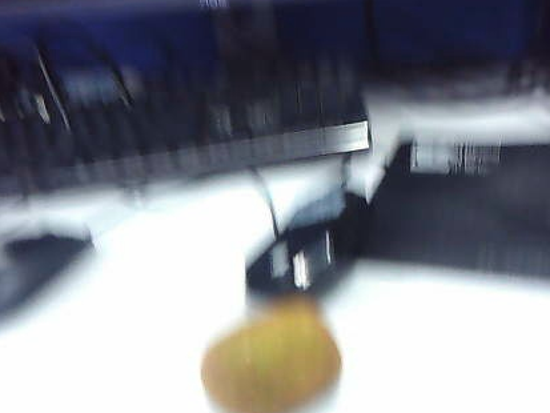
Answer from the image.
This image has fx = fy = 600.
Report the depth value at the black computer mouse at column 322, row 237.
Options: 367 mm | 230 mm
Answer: 367 mm
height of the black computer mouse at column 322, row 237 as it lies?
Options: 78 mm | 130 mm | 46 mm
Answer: 46 mm
